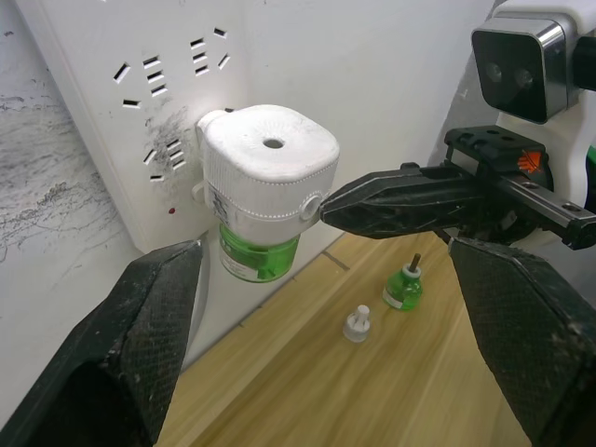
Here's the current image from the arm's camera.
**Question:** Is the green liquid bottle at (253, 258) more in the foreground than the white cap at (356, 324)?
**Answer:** yes

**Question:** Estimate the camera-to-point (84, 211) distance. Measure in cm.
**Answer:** roughly 17.9 centimeters

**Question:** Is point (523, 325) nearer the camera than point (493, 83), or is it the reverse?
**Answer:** point (523, 325)

